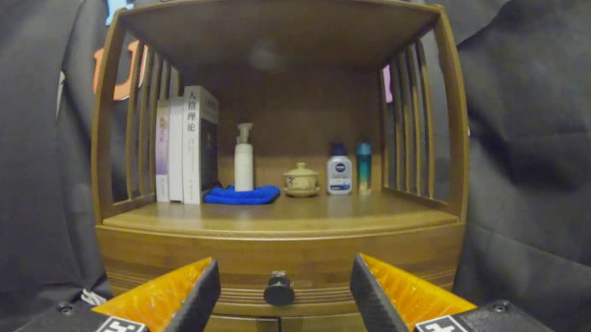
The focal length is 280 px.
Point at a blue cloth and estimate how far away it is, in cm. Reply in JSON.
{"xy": [221, 196], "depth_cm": 54.3}
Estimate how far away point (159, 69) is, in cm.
54.0
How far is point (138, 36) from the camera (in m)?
0.430
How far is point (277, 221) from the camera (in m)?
0.403
